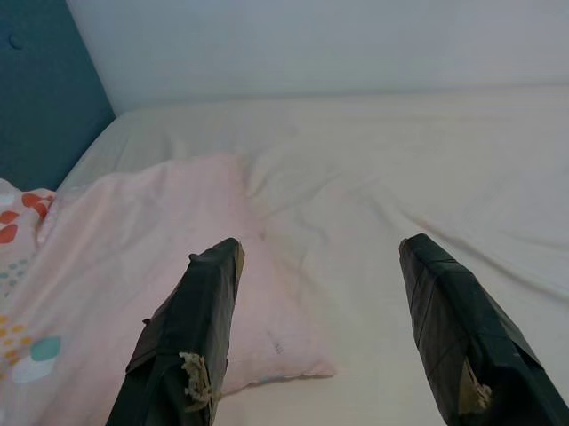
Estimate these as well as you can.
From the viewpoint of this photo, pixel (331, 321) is 17.9 inches away.
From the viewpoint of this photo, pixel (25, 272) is 14.6 inches away.
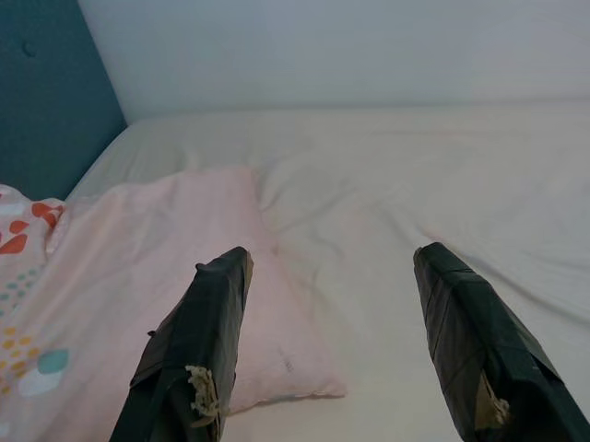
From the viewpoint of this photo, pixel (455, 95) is 37.0 inches away.
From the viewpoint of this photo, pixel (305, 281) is 21.4 inches away.
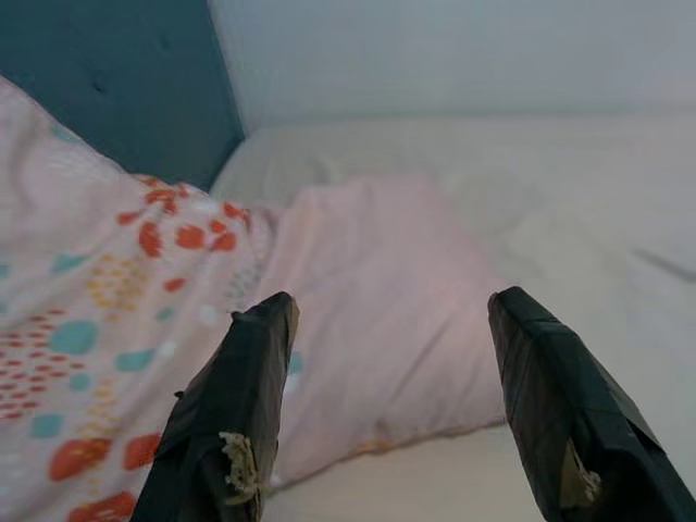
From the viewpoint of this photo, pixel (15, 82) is 17.1 inches away.
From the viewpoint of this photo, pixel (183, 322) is 13.8 inches away.
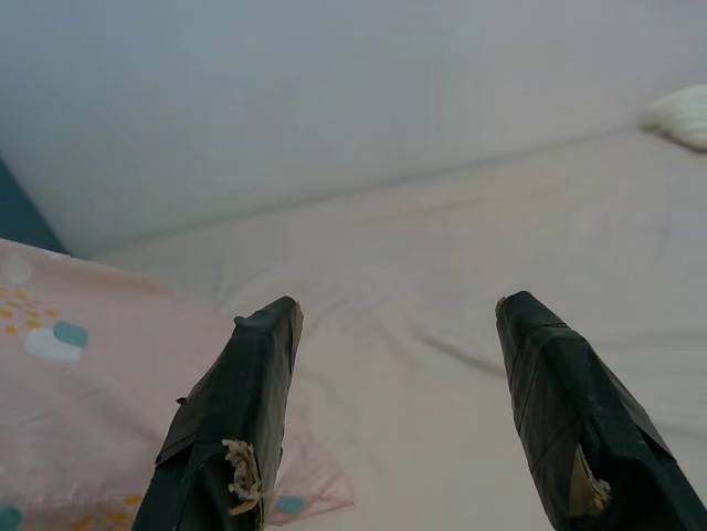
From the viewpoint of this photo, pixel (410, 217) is 33.0 inches away.
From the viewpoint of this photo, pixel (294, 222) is 35.0 inches away.
